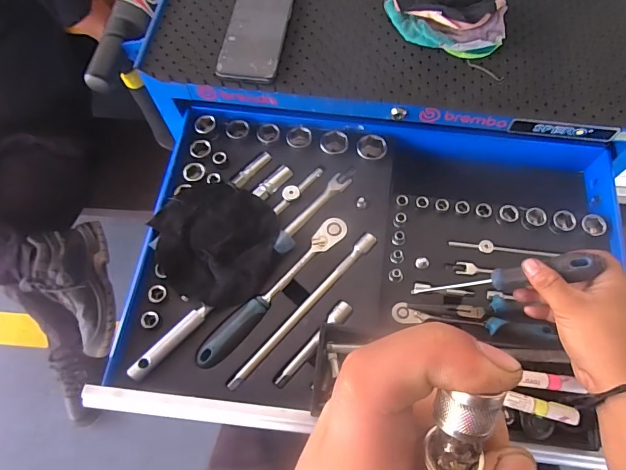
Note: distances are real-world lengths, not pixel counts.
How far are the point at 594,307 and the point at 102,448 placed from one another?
1401 mm

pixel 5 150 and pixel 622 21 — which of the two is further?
pixel 5 150

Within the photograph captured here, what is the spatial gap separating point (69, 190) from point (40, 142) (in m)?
0.12

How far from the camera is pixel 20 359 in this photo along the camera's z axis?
4.338 ft

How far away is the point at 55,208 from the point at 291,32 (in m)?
0.79

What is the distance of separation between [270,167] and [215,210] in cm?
9.9

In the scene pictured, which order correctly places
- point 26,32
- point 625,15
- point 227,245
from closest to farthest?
point 227,245 < point 625,15 < point 26,32

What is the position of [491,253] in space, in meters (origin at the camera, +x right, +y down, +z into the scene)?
(0.227, 0.024, 0.500)

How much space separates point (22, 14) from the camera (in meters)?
0.82

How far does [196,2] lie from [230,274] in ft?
1.23

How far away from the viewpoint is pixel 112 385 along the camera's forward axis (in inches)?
17.07

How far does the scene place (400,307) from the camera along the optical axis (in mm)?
477

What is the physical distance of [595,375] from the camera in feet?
1.06

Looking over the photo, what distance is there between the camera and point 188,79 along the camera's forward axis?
53.1cm

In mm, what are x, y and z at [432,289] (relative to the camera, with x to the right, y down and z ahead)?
(147, 68, 487)

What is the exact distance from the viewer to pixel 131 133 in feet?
4.32

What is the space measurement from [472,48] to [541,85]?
0.10 m

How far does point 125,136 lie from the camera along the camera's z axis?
1.29 meters

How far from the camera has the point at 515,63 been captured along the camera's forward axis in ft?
1.71

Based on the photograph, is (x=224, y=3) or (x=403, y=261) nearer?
(x=403, y=261)

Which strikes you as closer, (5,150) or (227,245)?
(227,245)

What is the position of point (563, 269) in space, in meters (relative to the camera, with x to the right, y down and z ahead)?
(0.237, 0.033, 0.368)

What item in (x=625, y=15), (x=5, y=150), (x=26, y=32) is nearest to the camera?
(x=625, y=15)
